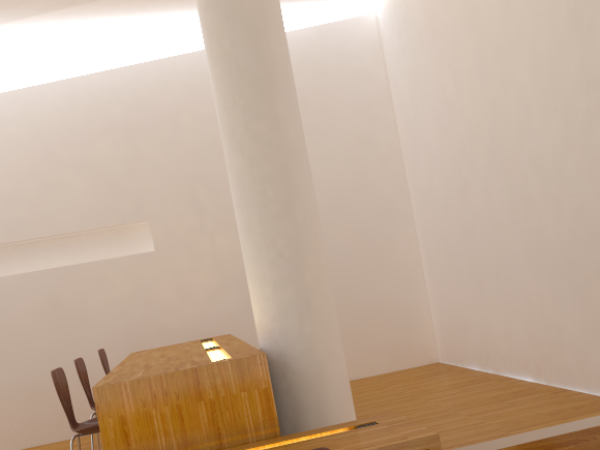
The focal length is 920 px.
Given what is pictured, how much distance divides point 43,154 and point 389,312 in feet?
10.3

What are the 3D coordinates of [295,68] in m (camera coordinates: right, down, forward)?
(-0.03, -1.34, 8.02)

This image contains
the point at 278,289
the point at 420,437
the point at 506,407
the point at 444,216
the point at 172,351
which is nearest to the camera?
the point at 420,437

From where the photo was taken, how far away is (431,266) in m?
7.72

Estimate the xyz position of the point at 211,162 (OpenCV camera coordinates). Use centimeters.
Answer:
(-73, -52, 786)

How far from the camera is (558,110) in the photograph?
4.79 meters

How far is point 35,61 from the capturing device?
787cm

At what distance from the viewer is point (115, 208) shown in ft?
25.3

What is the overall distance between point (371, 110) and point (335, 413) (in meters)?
4.02

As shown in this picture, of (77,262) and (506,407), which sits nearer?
(506,407)

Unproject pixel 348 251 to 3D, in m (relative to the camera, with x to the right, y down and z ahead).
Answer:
(0.42, 0.23, 7.93)

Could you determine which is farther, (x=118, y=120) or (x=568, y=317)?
(x=118, y=120)

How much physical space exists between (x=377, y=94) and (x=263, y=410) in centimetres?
452

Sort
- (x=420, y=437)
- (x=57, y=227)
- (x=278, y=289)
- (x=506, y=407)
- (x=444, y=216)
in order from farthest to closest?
(x=57, y=227)
(x=444, y=216)
(x=506, y=407)
(x=278, y=289)
(x=420, y=437)

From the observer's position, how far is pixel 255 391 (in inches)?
162

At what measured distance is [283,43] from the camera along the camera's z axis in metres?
4.81

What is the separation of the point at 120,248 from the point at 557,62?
14.4 ft

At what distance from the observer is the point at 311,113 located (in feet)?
26.3

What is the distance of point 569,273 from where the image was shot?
4.97 m

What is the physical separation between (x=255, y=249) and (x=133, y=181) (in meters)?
3.33

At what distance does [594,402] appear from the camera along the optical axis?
4631mm

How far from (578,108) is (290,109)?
1.46 meters

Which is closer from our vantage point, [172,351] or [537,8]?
[537,8]
